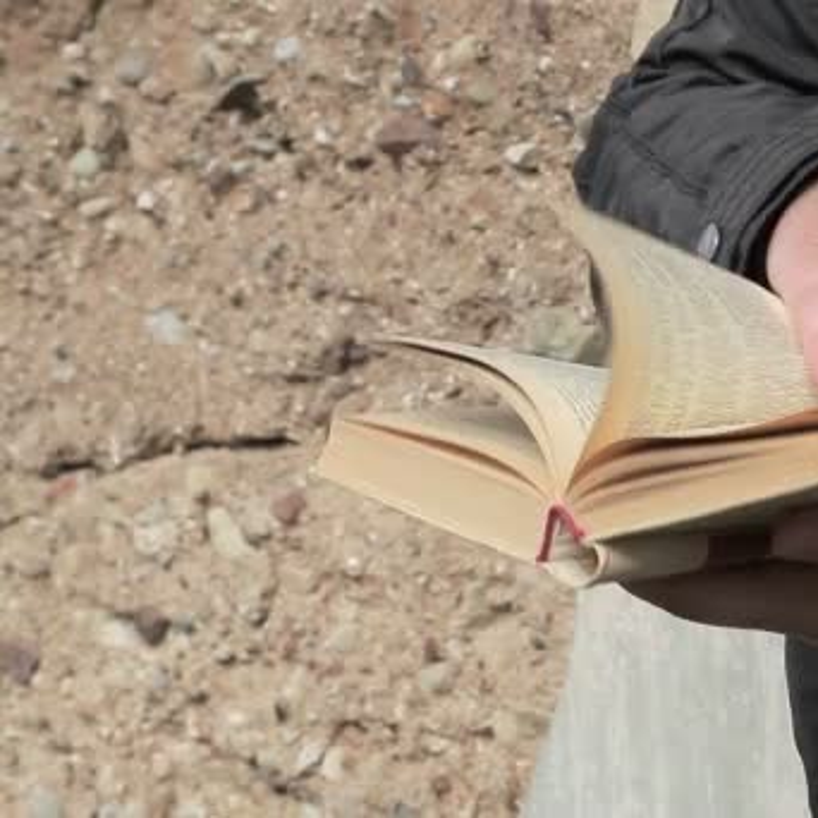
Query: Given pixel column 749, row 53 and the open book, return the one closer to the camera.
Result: the open book
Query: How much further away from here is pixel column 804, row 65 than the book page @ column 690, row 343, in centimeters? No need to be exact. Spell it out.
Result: twenty-three centimetres
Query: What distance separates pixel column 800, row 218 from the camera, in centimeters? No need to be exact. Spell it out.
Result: ninety-nine centimetres
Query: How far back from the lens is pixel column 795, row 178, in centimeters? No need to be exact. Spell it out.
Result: one hundred centimetres
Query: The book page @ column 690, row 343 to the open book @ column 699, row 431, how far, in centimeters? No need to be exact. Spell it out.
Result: six centimetres
